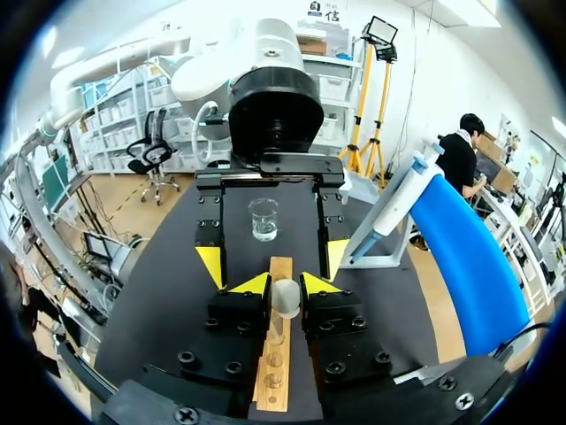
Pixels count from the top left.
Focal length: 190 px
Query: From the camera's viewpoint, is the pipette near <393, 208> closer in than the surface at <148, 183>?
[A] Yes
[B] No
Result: [A] Yes
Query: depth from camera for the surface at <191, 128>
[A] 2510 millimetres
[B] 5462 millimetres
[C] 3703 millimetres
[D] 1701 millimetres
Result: [D] 1701 millimetres
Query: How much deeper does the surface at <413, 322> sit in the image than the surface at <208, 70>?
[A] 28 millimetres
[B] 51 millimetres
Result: [B] 51 millimetres
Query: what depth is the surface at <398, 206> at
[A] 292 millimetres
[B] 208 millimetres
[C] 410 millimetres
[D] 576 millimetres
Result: [B] 208 millimetres
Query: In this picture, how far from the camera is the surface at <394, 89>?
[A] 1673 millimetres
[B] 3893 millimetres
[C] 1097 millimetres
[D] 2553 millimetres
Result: [A] 1673 millimetres
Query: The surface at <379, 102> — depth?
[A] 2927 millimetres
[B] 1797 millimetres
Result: [B] 1797 millimetres
